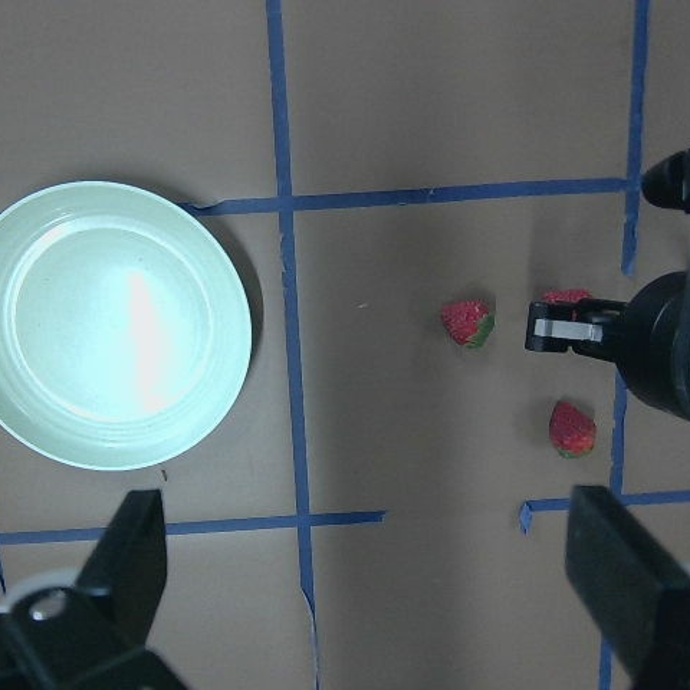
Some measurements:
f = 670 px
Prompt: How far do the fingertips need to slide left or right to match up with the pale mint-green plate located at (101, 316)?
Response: Left 6.6 inches

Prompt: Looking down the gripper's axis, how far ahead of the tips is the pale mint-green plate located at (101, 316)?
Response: 12.2 inches

